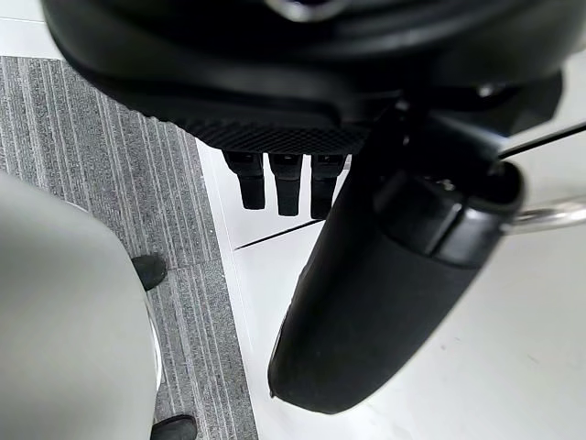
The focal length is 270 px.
> Between the surface at [242, 263] and the surface at [209, 179], which is at greater depth?
The surface at [209, 179]
> Which is at less depth: the surface at [253, 184] or the surface at [180, 236]?
The surface at [253, 184]
> the depth at the surface at [309, 378]? Measure in centimetres.
6cm
> distance camera the surface at [222, 183]
Measure in centimetres.
50cm
> Depth of the surface at [358, 143] from the viewer? Measure in centimetres.
8cm
